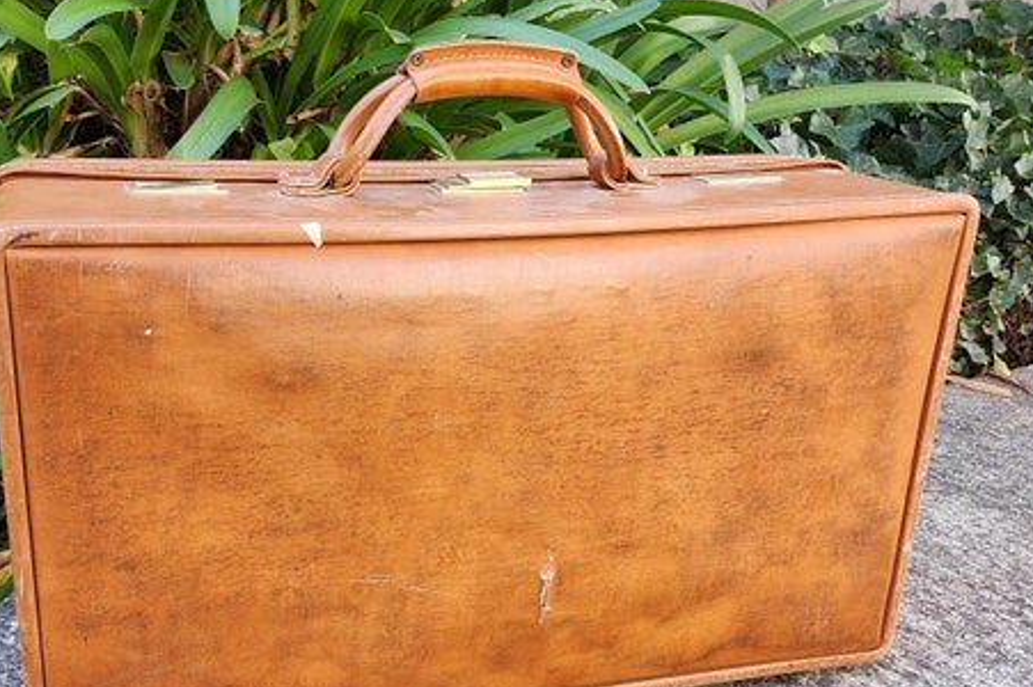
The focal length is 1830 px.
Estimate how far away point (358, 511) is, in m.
1.136
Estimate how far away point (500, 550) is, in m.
1.174
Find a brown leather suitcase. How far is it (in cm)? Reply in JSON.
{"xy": [447, 429], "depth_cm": 113.3}
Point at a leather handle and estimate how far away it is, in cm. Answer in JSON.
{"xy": [463, 83], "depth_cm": 116.5}
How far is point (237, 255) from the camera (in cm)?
106.6
